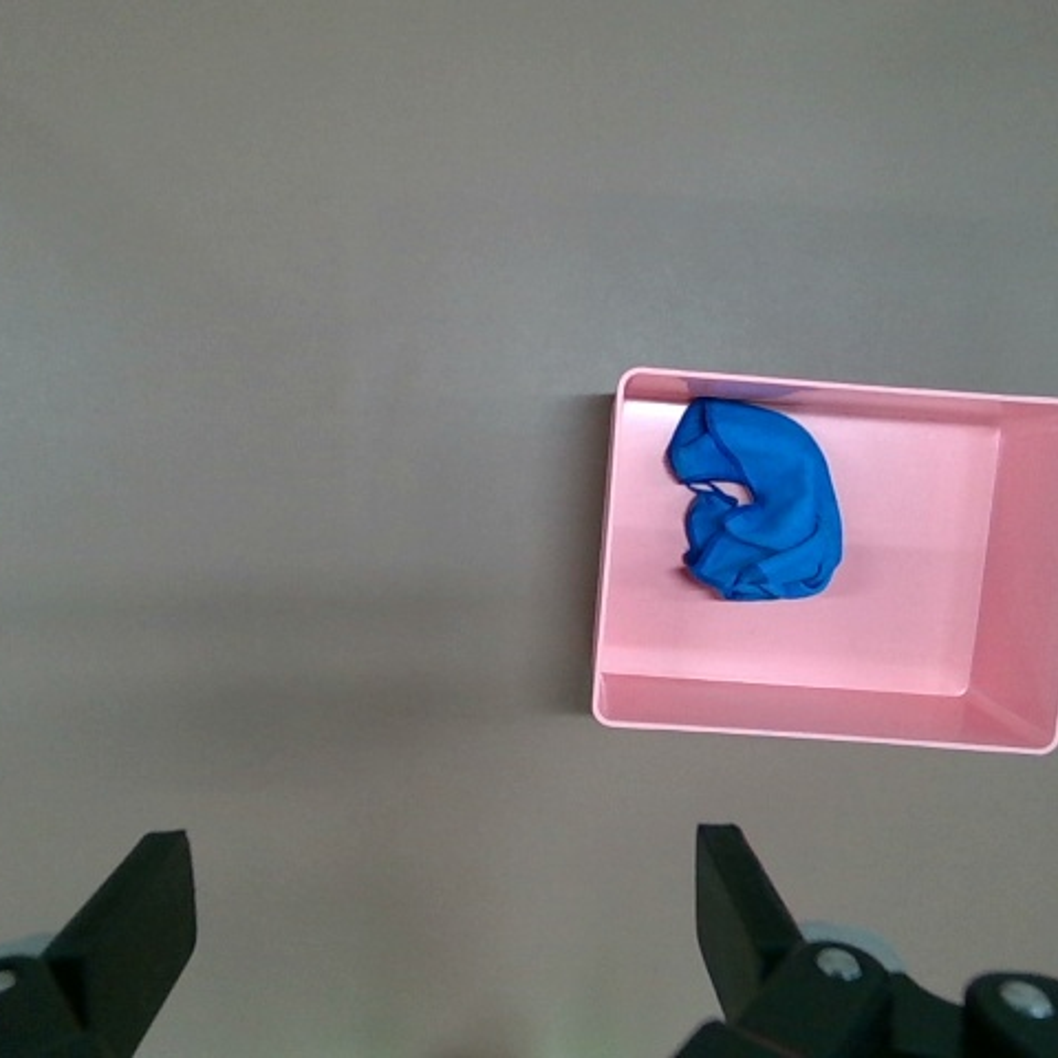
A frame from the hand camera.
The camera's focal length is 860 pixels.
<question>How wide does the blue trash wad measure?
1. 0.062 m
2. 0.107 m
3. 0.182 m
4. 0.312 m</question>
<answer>2</answer>
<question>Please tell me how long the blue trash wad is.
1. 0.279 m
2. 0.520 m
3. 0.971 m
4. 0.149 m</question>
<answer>4</answer>
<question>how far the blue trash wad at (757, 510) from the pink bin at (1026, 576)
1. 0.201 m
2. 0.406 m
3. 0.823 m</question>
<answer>1</answer>
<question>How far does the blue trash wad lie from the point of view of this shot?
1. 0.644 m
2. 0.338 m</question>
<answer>1</answer>
